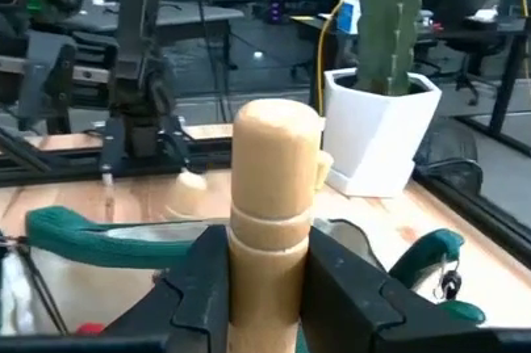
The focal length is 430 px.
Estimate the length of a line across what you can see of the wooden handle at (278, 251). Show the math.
Real size ~ 1.6 cm
Edge pixels: (231, 250), (305, 253)
Size in pixels = sqrt((305 - 231)**2 + (253 - 250)**2) = 74 px
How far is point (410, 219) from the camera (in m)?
0.50
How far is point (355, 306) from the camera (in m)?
0.07
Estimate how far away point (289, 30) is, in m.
3.58
